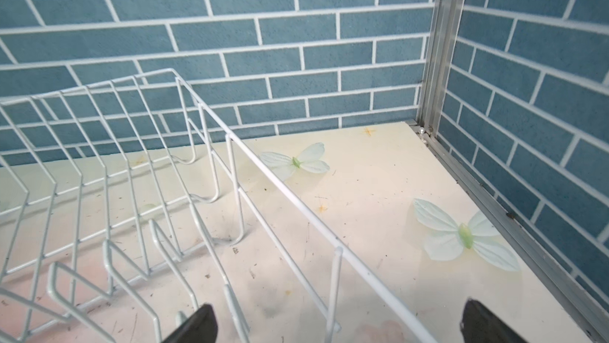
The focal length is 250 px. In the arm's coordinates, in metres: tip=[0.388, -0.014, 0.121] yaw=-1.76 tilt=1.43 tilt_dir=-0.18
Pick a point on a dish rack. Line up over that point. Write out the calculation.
Dish rack: at (52, 213)
Going straight down, the gripper lands: below the picture
Error right in the picture ≈ -0.358 m
Error up in the picture ≈ 0.184 m
Picture right, in the arm's axes = (cos(yaw), sin(yaw)) = (cos(-1.76), sin(-1.76)) = (-0.188, -0.982)
Picture up, in the arm's axes = (-sin(yaw), cos(yaw)) = (0.982, -0.188)
Move = error right · picture right + error up · picture up = -0.358 · (-0.188, -0.982) + 0.184 · (0.982, -0.188) = (0.248, 0.317) m
New position = tip + move = (0.388, -0.014) + (0.248, 0.317) = (0.636, 0.303) m
Distance to move = √(0.248² + 0.317²) = 0.402 m
Lined up before the move (within 0.02 m)? 0.402 ≥ 0.02, so no
